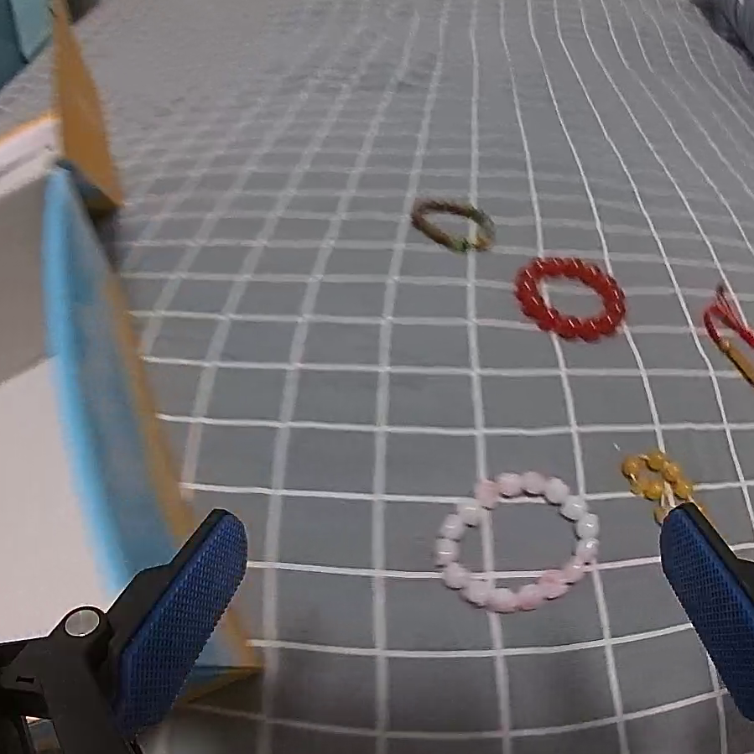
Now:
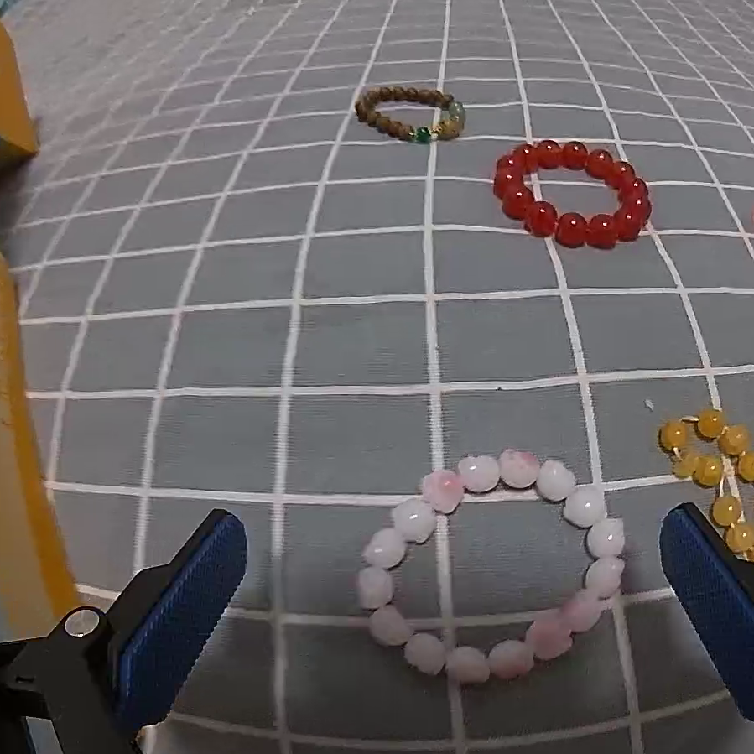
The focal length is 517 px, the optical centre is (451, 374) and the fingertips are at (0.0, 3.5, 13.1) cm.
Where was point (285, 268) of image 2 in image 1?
[371, 344]
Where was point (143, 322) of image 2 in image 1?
[262, 372]
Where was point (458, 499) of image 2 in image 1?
[496, 499]
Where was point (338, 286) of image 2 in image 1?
[411, 359]
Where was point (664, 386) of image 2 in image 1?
[627, 435]
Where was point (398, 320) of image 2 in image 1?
[454, 386]
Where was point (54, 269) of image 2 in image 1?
[173, 320]
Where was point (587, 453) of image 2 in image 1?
[575, 475]
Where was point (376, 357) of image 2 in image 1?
[440, 410]
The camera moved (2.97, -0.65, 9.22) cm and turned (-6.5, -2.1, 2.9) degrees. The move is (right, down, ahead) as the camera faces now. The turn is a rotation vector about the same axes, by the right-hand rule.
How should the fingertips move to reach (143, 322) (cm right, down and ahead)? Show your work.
Match in image 1: (262, 372)
Lens distortion: too large to triangulate
Estimated depth ~ 18.0 cm
Right of the camera ~ -12.4 cm
Down from the camera ~ -2.1 cm
From the fingertips = (right, down, depth) - fingertips = (-12.4, -2.1, 18.0) - (0.0, 3.5, 13.1) = (-12.4, -5.6, 4.9) cm
Between the fingers? no
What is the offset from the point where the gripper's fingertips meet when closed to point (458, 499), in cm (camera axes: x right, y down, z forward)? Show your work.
Match in image 1: (496, 499)
Lens distortion: small
Without the rotation = (496, 499) rotated by (6.5, 2.1, -2.9) degrees = (519, 436)
Disparity in y = 436 - 499 = -63 px
Pixels from centre = 436 - 374 = 62 px
Depth = (focal length * move down - pixels from centre * move ahead) / disparity = (517 * (-0.65) - 62 * 9.22) / (-63) = (-336.05 - 571.64) / (-63) = -907.69 / (-63) = 14.4 cm
Right of the camera = (x - centre x) * depth / focal length = (458 - 451) * 14.4 / 517 = 0.2 cm
Down from the camera = (y - centre y) * depth / focal length = (499 - 374) * 14.4 / 517 = 3.5 cm
From the fingertips = (right, down, depth) - fingertips = (0.2, 3.5, 14.4) - (0.0, 3.5, 13.1) = (0.2, 0.0, 1.3) cm
Between the fingers? maybe
